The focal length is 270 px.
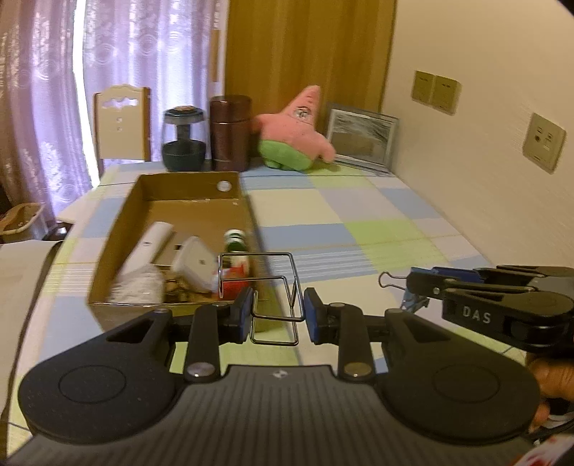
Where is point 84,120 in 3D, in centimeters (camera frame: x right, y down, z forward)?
(-114.9, -63.1, 117.7)

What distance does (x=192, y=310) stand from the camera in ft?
0.858

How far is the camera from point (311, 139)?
65.6cm

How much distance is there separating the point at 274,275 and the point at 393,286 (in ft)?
0.627

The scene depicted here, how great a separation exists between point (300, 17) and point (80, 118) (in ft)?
4.485

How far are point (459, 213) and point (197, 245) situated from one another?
578 millimetres

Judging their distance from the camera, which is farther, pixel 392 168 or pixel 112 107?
pixel 112 107

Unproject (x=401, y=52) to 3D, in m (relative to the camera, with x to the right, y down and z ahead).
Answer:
(0.369, -0.531, 0.621)

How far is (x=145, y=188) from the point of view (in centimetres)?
50.8

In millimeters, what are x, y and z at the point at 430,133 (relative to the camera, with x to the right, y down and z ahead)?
(399, -249, 599)

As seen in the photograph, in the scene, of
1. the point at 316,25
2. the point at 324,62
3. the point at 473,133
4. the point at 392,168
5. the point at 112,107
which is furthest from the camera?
the point at 112,107

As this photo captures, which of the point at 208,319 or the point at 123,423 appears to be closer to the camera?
the point at 123,423

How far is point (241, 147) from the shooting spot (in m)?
0.655

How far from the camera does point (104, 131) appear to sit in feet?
3.674

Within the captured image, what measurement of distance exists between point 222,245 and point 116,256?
176 millimetres

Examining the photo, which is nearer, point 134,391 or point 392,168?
point 134,391

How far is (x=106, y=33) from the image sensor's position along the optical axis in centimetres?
94.5

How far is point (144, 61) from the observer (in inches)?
44.64

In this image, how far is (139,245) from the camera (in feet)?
1.253

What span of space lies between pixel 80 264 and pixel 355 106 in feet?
2.718

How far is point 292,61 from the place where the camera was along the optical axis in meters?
0.634

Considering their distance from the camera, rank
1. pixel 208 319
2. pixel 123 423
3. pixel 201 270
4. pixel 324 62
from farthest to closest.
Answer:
pixel 324 62, pixel 201 270, pixel 208 319, pixel 123 423

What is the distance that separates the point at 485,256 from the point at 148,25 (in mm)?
1743
